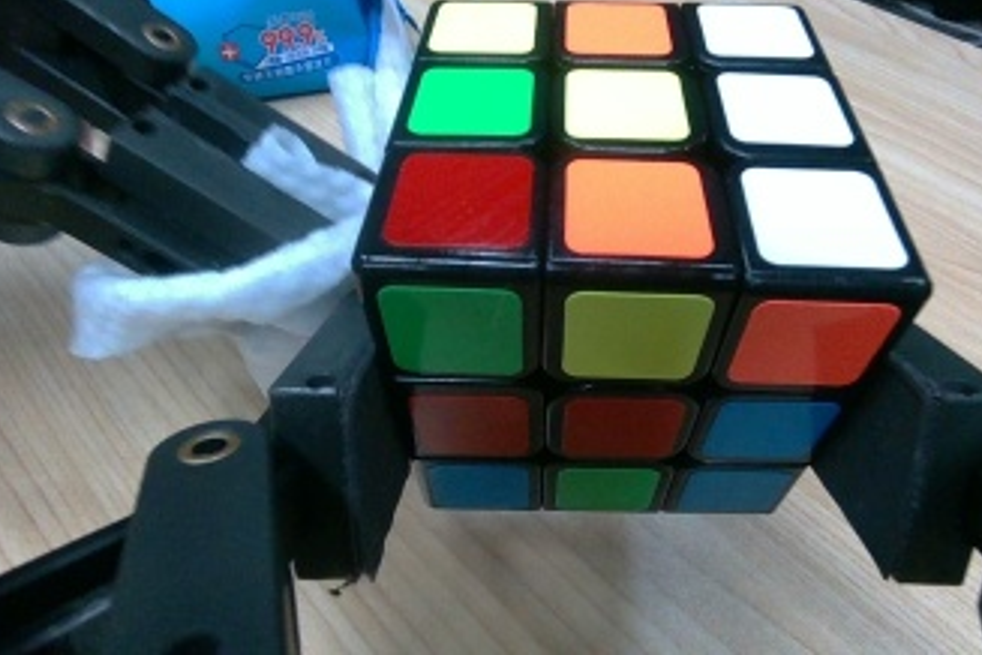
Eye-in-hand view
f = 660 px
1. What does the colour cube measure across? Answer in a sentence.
I'd say 0.056 metres.
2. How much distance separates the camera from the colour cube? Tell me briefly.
Maybe 0.065 metres.
